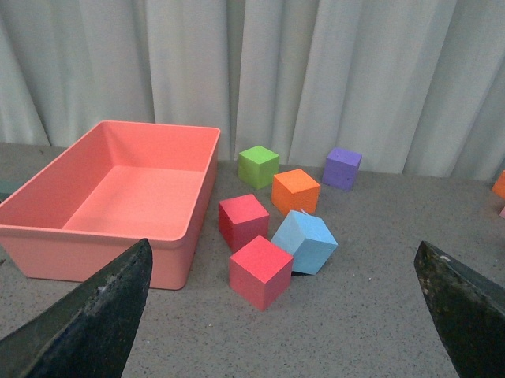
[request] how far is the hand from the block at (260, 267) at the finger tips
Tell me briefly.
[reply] Distance is 296 mm.
